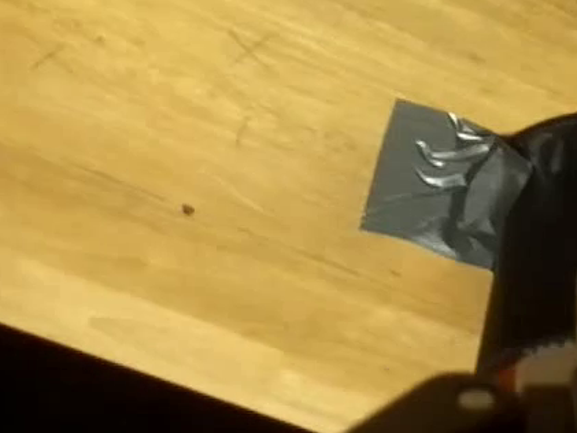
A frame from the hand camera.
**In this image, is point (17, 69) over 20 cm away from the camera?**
yep

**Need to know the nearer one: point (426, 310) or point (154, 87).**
point (154, 87)

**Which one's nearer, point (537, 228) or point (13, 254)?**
point (537, 228)

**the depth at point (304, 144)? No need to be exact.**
32 cm

